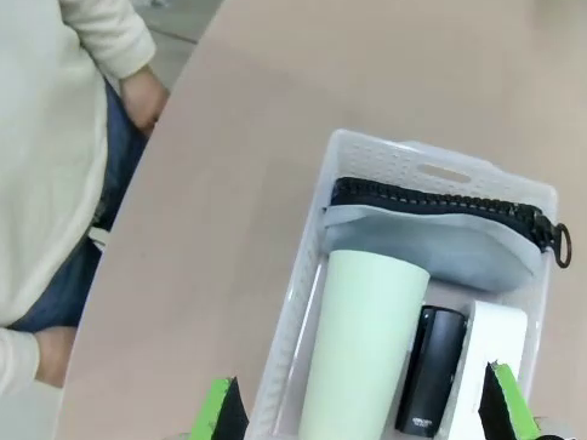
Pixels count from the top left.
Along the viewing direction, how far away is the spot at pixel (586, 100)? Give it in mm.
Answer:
384mm
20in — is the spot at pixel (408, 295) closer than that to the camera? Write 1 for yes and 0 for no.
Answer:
1
